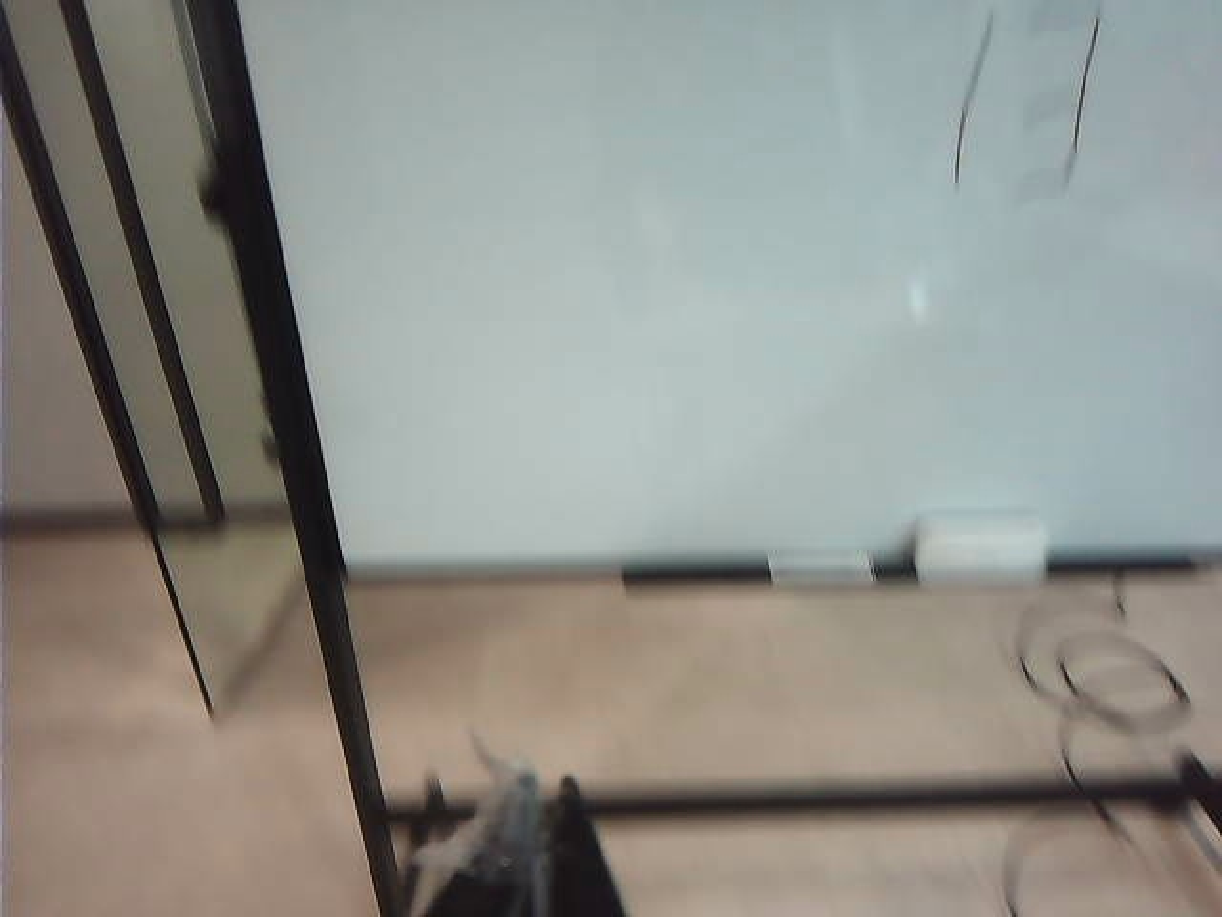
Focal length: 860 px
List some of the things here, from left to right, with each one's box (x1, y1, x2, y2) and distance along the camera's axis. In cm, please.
- whiteboard: [241, 0, 1222, 569]; 78.7 cm
- white whiteboard eraser: [915, 512, 1048, 583]; 87.9 cm
- black cable: [1001, 571, 1191, 917]; 169.5 cm

